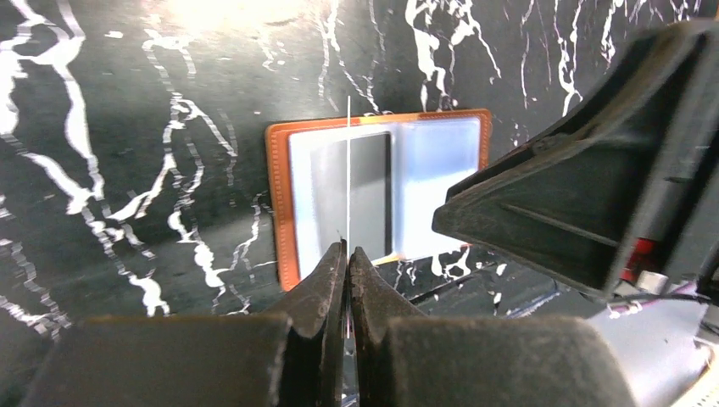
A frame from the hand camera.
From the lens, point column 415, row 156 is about 9.4 in away.
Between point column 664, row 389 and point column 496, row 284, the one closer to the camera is point column 496, row 284.
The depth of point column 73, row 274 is 7.2 in.
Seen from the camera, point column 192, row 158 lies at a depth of 7.5 in.
